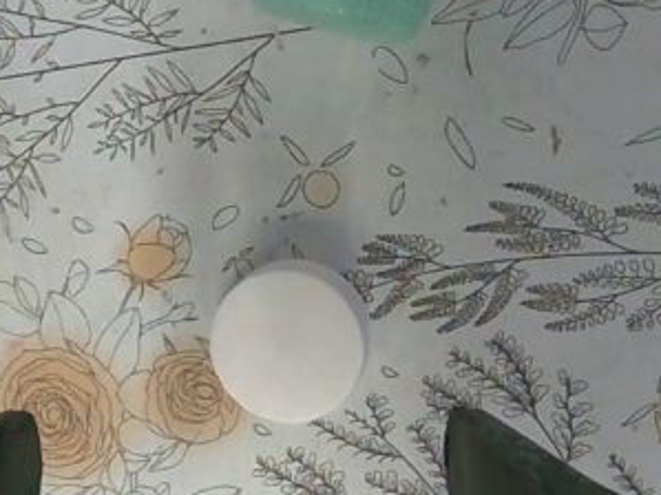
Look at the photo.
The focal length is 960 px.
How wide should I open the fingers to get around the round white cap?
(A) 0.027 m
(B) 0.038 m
(B) 0.038 m
